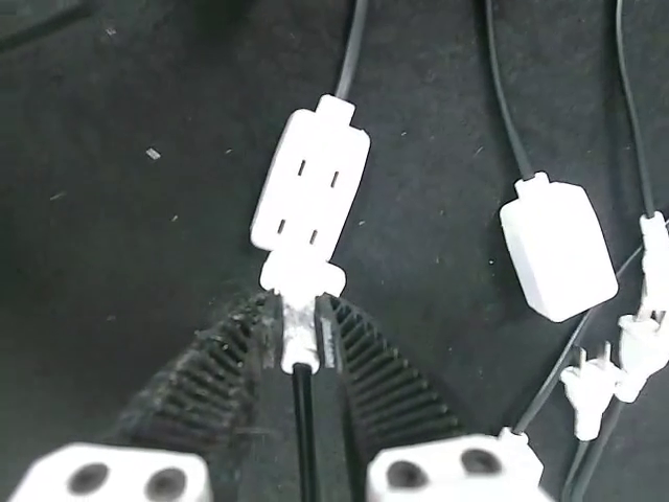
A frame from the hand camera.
I need to know which of pixel <593, 201> and pixel <238, 351> is farther from the camera. Use a full sentence. -> Ranking pixel <593, 201> and pixel <238, 351> by depth, the farther comes out as pixel <593, 201>.
Estimate the distance from the camera to pixel <352, 119>. Tell me briefly. -> Pixel <352, 119> is at a depth of 0.174 m.
Pixel <517, 401> is less than 0.5 m from camera, true? -> yes
